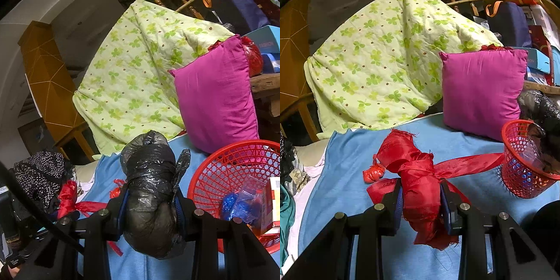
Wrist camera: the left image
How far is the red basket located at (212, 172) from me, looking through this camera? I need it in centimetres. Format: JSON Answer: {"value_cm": 25}
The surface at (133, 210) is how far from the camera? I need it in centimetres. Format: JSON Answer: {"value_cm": 8}
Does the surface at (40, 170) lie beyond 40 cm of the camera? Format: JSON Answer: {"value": true}
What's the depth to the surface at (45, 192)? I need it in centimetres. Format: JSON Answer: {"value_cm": 67}
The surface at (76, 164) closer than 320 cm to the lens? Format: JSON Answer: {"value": true}
